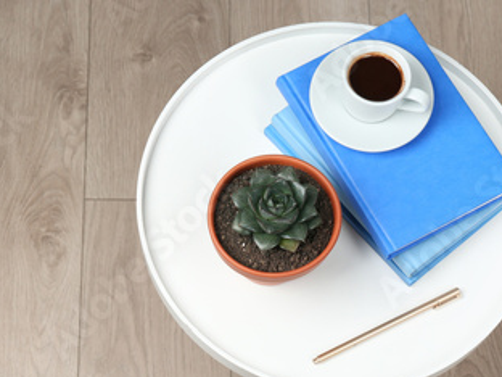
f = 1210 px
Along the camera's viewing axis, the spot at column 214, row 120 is 117.1 cm out.
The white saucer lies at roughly 110.3 cm from the camera.
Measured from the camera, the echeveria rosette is 103.5 cm away.
